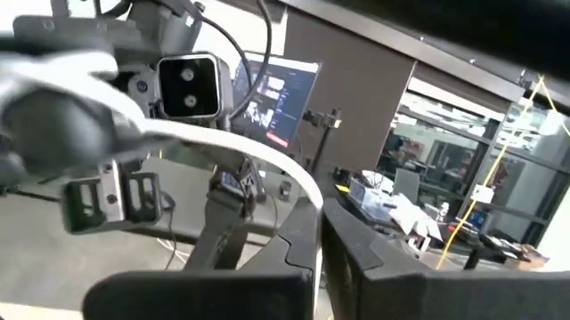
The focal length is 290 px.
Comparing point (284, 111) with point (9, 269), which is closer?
point (284, 111)

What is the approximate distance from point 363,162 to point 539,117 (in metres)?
2.615

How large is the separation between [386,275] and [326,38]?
3403 mm

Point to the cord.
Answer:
[278, 158]

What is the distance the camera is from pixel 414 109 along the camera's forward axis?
3655 mm

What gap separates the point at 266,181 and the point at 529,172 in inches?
188.98

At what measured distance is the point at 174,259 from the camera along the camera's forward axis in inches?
82.70

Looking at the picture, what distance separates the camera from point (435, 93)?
3528 mm

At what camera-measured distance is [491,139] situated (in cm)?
383.0

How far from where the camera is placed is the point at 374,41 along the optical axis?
3.202m

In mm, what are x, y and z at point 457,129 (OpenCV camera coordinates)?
(2189, -415, 3759)

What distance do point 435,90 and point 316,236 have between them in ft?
13.006

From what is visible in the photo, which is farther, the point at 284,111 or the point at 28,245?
the point at 28,245

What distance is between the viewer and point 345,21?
122.01 inches

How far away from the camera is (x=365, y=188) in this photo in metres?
2.313

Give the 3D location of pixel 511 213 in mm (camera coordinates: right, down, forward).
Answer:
(3422, 821, 4415)

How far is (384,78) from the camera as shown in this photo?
3318 millimetres

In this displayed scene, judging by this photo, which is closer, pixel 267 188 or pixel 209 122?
pixel 209 122
